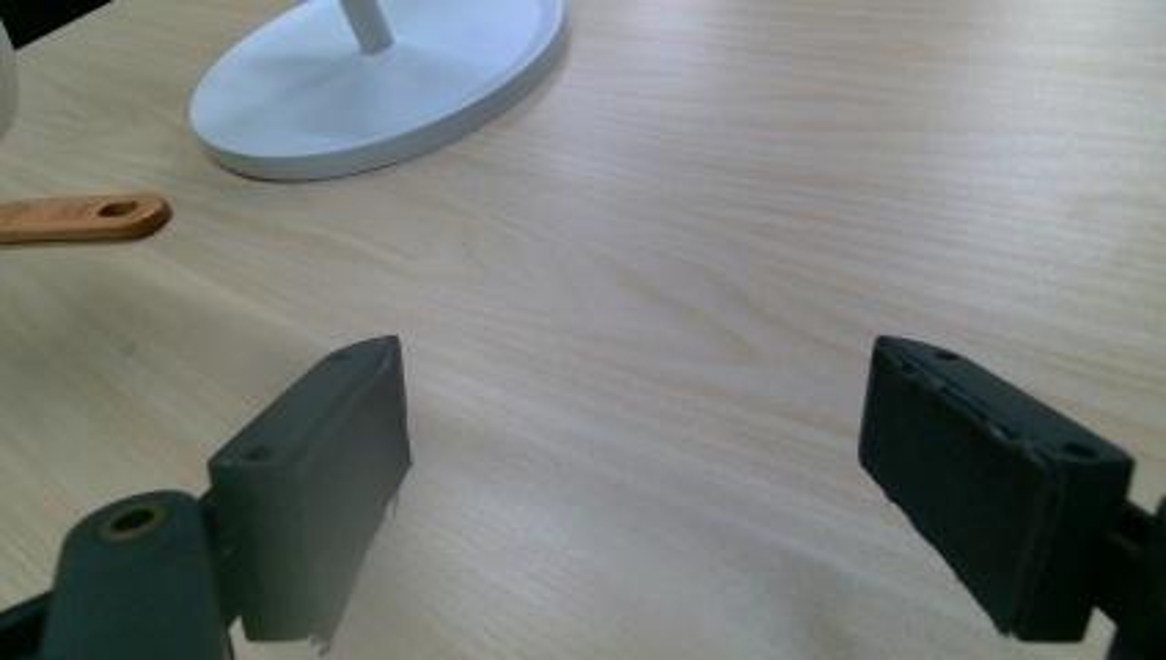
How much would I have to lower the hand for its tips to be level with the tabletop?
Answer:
Around 5.0 cm.
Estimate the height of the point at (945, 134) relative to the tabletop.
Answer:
Around 0.0 cm.
